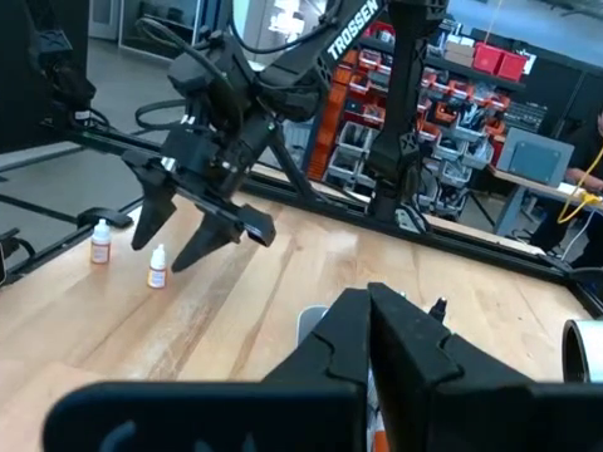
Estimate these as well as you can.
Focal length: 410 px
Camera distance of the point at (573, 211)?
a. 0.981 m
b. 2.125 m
b
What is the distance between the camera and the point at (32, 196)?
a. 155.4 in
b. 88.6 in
b
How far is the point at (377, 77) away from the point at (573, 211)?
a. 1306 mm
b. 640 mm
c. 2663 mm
a
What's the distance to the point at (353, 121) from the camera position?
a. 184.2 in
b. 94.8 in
b
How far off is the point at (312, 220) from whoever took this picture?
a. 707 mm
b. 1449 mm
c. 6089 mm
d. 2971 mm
a
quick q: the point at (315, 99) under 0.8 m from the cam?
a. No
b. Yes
b
